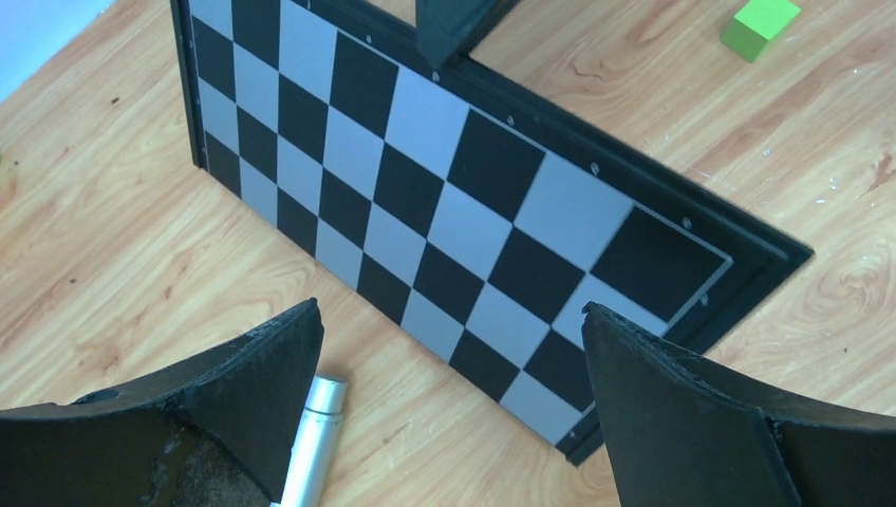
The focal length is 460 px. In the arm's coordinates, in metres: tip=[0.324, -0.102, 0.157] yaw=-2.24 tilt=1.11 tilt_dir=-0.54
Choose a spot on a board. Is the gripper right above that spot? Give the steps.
Board: at (480, 211)
Going straight down, the gripper lands at: (491, 325)
Error right in the image: about 0.001 m
Error up in the image: about 0.045 m
Image right, in the arm's axes = (cos(yaw), sin(yaw)) = (cos(-2.24), sin(-2.24)) = (-0.620, -0.784)
Image up, in the arm's axes = (-sin(yaw), cos(yaw)) = (0.784, -0.620)
Move = error right * image right + error up * image up = 0.001 * (-0.620, -0.784) + 0.045 * (0.784, -0.620) = (0.035, -0.029) m
Target = tip + move = (0.324, -0.102) + (0.035, -0.029) = (0.359, -0.131) m
Distance to move = sqrt(0.035^2 + (-0.029)^2) = 0.045 m
Lined up (within 0.02 m)? 0.045 >= 0.02, so no
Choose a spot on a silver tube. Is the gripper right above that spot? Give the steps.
Silver tube: at (321, 416)
Going straight down, the gripper lands at: (491, 325)
Error right in the image: about -0.111 m
Error up in the image: about -0.052 m
Image right, in the arm's axes = (cos(yaw), sin(yaw)) = (cos(-2.24), sin(-2.24)) = (-0.620, -0.784)
Image up, in the arm's axes = (-sin(yaw), cos(yaw)) = (0.784, -0.620)
Move = error right * image right + error up * image up = -0.111 * (-0.620, -0.784) + (-0.052) * (0.784, -0.620) = (0.028, 0.119) m
Target = tip + move = (0.324, -0.102) + (0.028, 0.119) = (0.352, 0.017) m
Distance to move = sqrt(0.028^2 + 0.119^2) = 0.122 m
Lined up (within 0.02 m)? 0.122 >= 0.02, so no
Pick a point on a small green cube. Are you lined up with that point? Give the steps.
Small green cube: at (745, 32)
Going straight down, the gripper lands at: (491, 325)
Error right in the image: about 0.144 m
Error up in the image: about 0.174 m
Image right, in the arm's axes = (cos(yaw), sin(yaw)) = (cos(-2.24), sin(-2.24)) = (-0.620, -0.784)
Image up, in the arm's axes = (-sin(yaw), cos(yaw)) = (0.784, -0.620)
Move = error right * image right + error up * image up = 0.144 * (-0.620, -0.784) + 0.174 * (0.784, -0.620) = (0.047, -0.221) m
Target = tip + move = (0.324, -0.102) + (0.047, -0.221) = (0.371, -0.323) m
Distance to move = sqrt(0.047^2 + (-0.221)^2) = 0.226 m
Lined up (within 0.02 m)? 0.226 >= 0.02, so no
